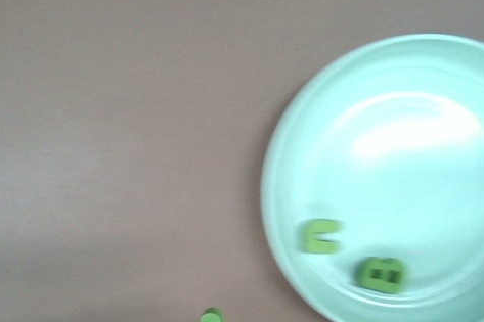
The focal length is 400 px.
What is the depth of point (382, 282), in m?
0.275
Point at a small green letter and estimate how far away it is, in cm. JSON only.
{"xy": [378, 274], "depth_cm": 27.8}
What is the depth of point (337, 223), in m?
0.274
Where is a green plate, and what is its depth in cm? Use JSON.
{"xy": [407, 179], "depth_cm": 27.6}
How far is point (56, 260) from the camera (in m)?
0.292
